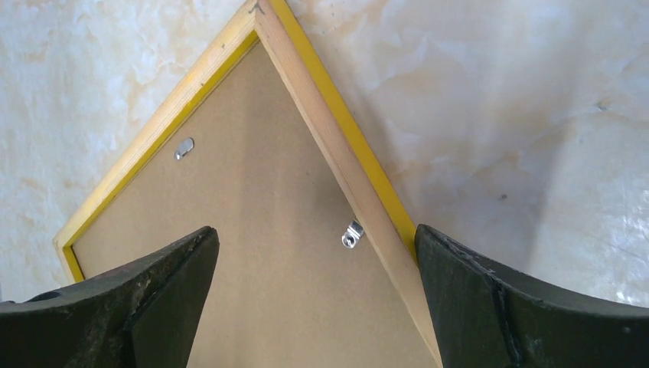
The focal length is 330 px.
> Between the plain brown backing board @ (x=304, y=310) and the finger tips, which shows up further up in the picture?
the finger tips
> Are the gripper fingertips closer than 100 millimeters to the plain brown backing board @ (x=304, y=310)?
yes
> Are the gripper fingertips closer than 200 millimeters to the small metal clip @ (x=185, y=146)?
yes
